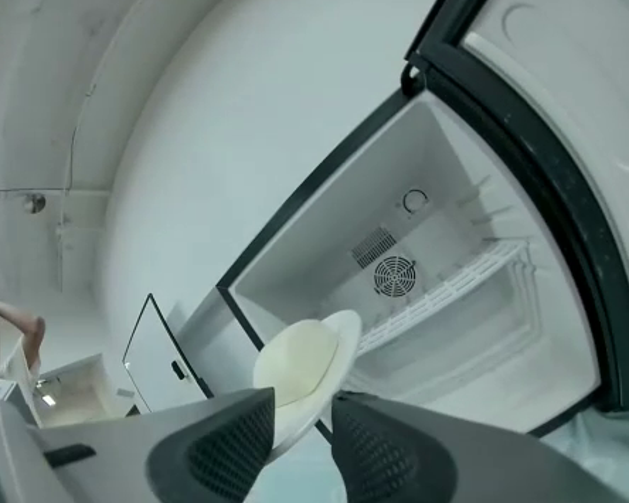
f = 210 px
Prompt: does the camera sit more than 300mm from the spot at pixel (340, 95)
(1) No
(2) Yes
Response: 2

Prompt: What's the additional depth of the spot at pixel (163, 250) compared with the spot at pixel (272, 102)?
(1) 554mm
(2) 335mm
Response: 2

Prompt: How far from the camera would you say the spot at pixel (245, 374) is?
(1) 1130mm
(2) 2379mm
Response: 1

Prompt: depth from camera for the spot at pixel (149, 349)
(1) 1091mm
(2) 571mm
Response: 1

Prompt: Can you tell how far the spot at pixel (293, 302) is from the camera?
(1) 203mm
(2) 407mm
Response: 2

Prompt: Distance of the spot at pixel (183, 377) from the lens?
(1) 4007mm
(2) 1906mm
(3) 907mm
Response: 3

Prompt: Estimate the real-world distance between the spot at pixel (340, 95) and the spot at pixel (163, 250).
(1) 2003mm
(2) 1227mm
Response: 2

